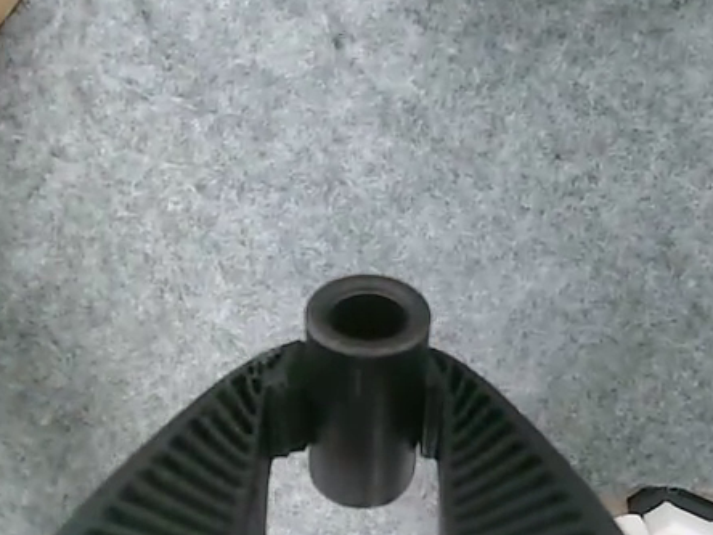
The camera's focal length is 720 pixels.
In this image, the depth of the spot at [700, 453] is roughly 23.4 cm.
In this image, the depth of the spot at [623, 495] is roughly 24.3 cm.
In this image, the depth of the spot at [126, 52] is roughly 26.4 cm.
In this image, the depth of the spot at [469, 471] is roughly 9.9 cm.
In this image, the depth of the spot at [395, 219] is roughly 24.8 cm.
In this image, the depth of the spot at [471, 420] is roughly 10.9 cm.
